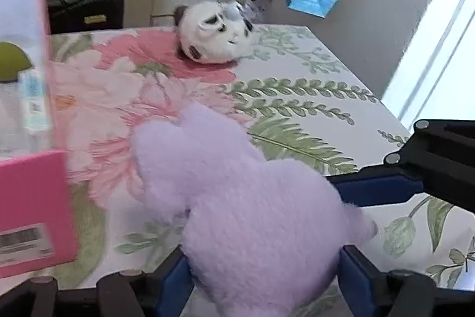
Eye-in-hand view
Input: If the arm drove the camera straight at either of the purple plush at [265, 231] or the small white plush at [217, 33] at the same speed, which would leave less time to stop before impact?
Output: The purple plush.
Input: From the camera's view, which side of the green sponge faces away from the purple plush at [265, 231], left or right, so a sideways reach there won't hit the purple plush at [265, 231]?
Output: Left.
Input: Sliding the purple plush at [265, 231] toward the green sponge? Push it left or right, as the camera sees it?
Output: Left.
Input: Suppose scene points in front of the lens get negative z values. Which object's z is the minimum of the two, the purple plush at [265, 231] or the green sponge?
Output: The green sponge.
